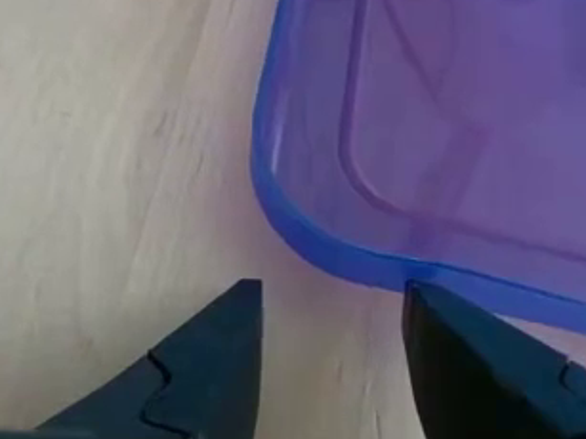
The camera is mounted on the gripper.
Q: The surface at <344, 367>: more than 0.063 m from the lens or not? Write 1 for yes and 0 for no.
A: 1
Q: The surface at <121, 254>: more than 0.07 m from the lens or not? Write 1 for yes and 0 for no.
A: 1
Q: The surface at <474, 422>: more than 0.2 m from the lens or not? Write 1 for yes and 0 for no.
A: 0
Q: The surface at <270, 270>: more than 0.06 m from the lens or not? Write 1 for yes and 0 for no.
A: 1
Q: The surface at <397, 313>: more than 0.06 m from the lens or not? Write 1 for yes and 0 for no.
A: 1
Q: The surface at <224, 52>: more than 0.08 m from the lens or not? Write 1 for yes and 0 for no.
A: 1
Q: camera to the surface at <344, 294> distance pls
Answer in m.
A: 0.114
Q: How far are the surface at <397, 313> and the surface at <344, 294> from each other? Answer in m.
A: 0.012
